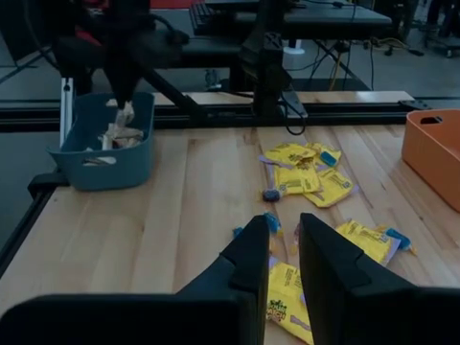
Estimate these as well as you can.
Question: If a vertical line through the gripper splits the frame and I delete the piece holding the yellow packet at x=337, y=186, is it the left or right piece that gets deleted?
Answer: Right.

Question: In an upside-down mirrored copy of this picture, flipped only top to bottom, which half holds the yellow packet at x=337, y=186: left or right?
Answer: Right.

